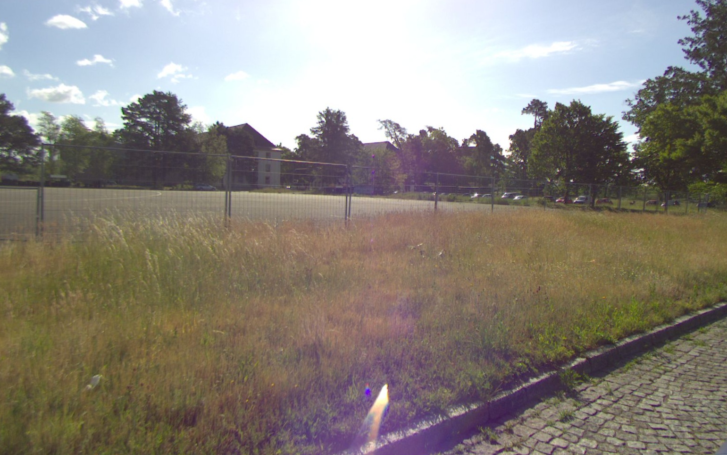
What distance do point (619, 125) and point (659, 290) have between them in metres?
47.5

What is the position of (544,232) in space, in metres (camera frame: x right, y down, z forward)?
(4.07, 0.10, 10.47)

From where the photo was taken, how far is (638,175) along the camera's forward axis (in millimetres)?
45675

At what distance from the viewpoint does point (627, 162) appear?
1797 inches

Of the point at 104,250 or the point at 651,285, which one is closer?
the point at 104,250

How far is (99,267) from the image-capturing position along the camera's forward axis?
518 centimetres

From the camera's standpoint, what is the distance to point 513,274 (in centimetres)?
662

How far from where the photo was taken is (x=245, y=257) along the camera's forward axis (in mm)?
6420

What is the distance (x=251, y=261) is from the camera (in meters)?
5.97

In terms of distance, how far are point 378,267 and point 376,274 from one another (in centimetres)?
44

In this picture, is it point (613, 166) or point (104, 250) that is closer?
point (104, 250)

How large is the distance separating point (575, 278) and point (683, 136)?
4355cm

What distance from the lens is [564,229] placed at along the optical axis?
11.2 metres

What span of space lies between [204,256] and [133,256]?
77 centimetres

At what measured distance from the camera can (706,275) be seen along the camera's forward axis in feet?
26.3

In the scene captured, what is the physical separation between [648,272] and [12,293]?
8227mm

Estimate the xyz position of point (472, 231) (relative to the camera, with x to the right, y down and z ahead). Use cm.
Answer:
(243, 7, 1035)

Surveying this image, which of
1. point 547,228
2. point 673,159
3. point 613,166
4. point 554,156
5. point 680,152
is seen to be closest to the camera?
point 547,228

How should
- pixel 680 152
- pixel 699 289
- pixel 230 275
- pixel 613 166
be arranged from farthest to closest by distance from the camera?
pixel 613 166 > pixel 680 152 > pixel 699 289 > pixel 230 275

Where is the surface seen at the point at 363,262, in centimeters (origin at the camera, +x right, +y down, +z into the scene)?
(0, 51, 726)

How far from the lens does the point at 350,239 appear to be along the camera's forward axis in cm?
932

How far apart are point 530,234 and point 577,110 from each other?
46.5 metres
